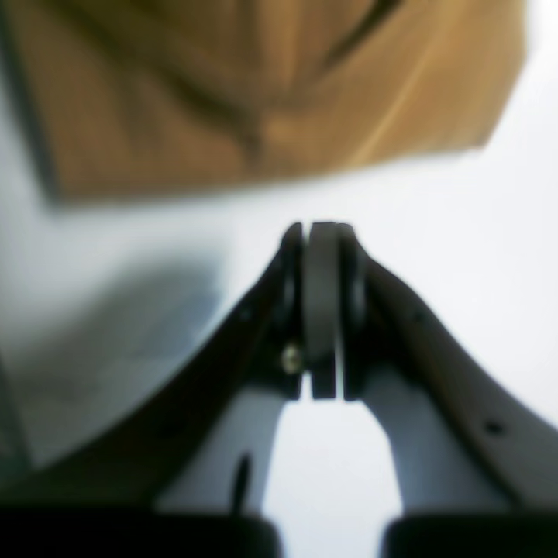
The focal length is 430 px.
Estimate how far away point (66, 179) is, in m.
0.149
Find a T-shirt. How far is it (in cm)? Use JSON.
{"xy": [259, 100], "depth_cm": 14.1}
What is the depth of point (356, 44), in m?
0.135
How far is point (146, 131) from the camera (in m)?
0.144
